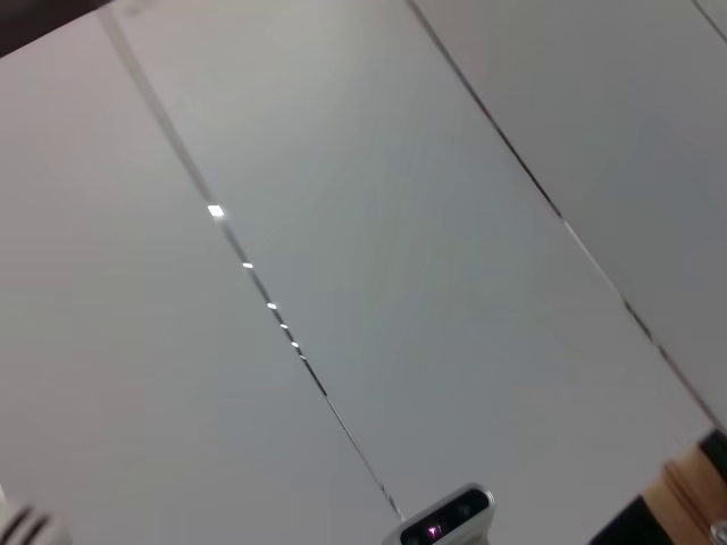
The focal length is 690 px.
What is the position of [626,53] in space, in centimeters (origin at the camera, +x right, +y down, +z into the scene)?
(33.8, -29.2, 91.9)

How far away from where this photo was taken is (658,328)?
90.9 cm

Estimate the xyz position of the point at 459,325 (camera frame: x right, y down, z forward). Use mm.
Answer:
(117, 68, 911)

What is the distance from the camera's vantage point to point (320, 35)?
1.02 m

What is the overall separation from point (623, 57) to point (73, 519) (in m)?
0.91

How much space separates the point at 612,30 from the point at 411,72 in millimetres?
277

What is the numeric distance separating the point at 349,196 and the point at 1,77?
20.50 inches

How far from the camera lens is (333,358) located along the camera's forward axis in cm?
89.6

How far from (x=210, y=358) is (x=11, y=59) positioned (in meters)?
0.52

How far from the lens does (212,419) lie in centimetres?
87.4

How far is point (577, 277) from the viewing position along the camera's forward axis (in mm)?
934

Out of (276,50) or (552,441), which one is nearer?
(552,441)

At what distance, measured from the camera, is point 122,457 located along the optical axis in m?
0.86

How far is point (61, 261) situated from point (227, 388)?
280 millimetres

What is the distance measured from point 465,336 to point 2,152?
26.68 inches

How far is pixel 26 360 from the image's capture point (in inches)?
34.83

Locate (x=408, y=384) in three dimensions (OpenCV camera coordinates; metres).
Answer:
(0.048, 0.143, 0.890)

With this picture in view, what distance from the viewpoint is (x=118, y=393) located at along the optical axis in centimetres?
87.9

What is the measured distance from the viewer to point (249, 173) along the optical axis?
959 millimetres
